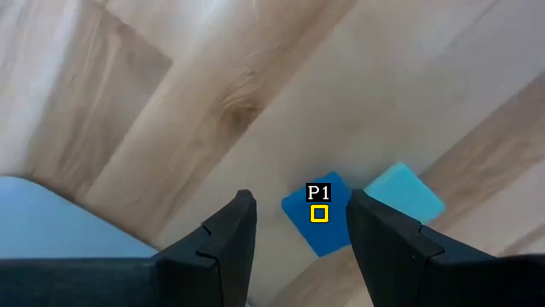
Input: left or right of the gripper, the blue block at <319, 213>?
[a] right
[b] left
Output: [a]
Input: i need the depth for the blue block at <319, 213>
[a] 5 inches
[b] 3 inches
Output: [a]
